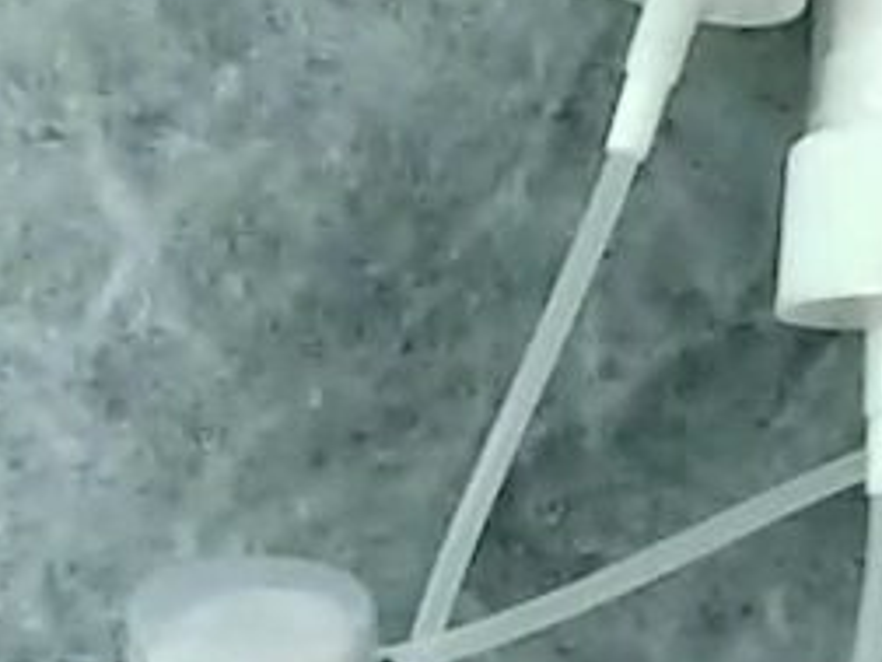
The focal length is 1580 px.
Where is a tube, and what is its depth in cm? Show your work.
Position in the image: (617, 173)
Opposite edges: (421, 634), (627, 155)
Apparent span = √((627 − 421)² + (634 − 155)²) = 521 px
Actual span ≈ 5.4 cm
Depth = focal length × actual span / apparent span = 1580 × 5.4 / 521 = 16.4 cm
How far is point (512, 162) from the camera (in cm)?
16.4
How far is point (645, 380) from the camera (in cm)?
16.5
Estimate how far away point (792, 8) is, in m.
0.154
